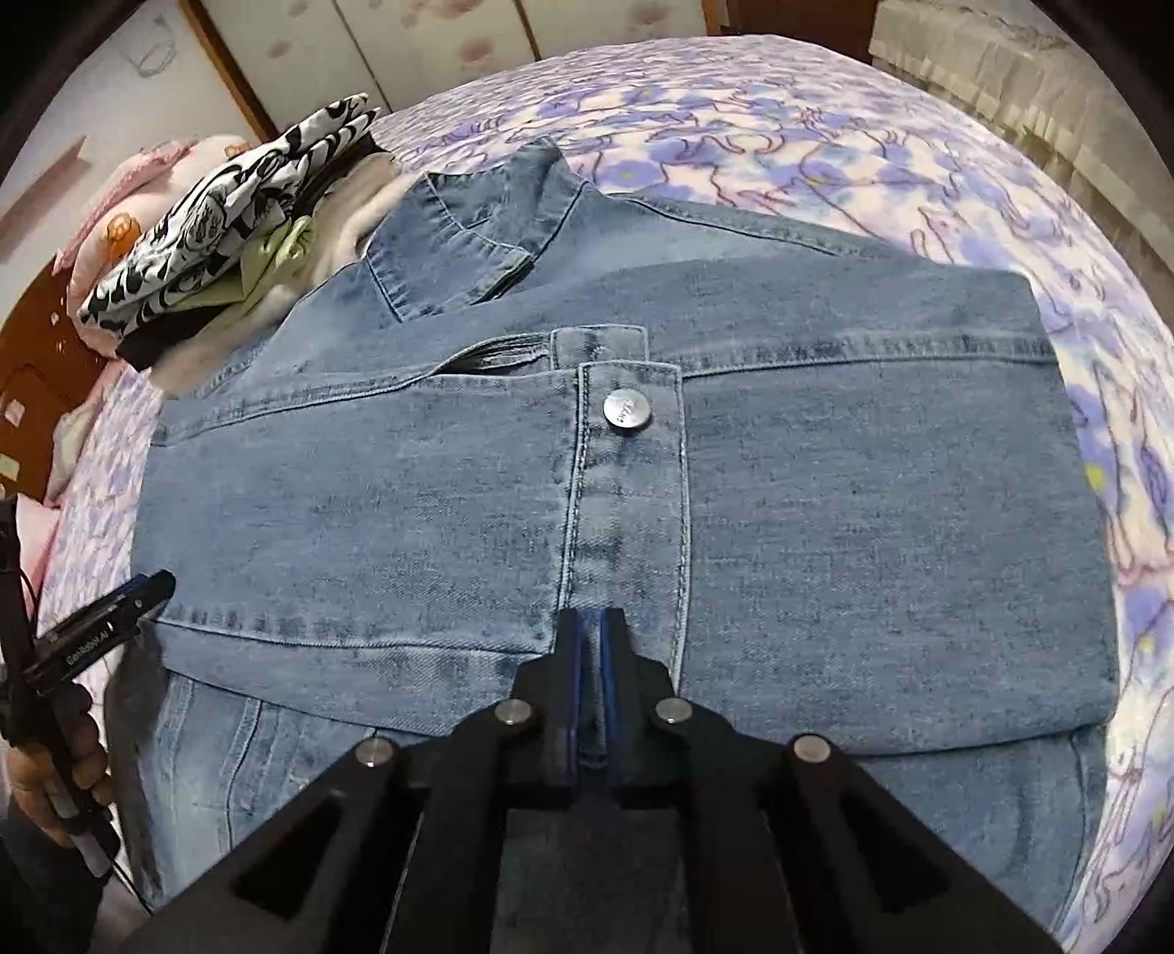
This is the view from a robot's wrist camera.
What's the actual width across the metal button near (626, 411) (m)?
about 0.017 metres
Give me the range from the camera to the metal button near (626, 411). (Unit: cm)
about 15.9 centimetres
